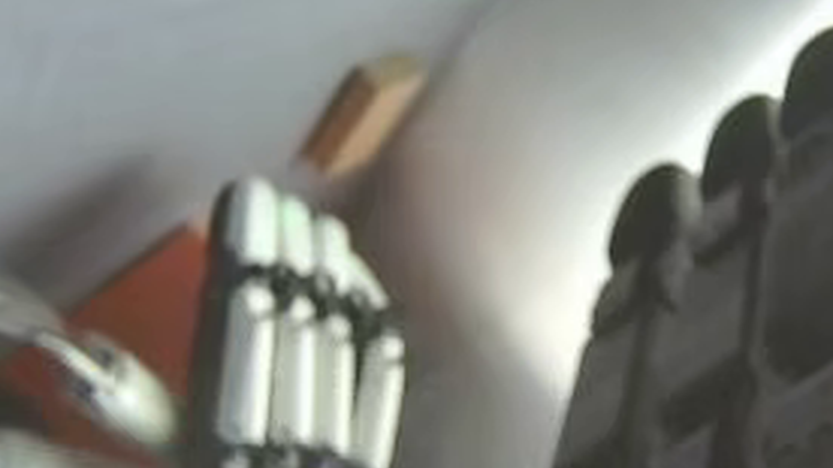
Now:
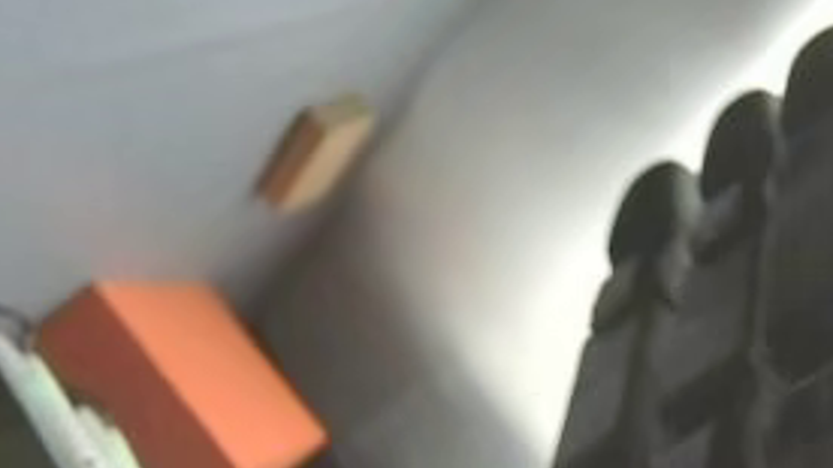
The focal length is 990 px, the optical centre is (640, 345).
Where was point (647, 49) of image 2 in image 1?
[702, 3]
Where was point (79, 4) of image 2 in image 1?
out of view
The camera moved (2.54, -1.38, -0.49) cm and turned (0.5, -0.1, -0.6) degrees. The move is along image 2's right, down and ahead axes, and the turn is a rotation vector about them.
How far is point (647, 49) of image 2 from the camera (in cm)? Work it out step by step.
In image 1: (702, 3)
Lens distortion: small
Without the rotation = (702, 3) rotated by (-0.5, 0.1, 0.6) degrees = (707, 13)
Shift in x = 707 - 647 = 60 px
Pixels from centre = 707 - 640 = 67 px
Depth = (focal length × move right - pixels from centre × move ahead) / shift = (990 × 2.54 - 67 × (-0.49)) / 60 = (2514.6 - (-32.83)) / 60 = 2547.43 / 60 = 42.5 cm
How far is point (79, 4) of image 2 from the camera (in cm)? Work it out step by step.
In image 1: out of view, so can't triangulate
Depth by eye ≈ 26.4 cm
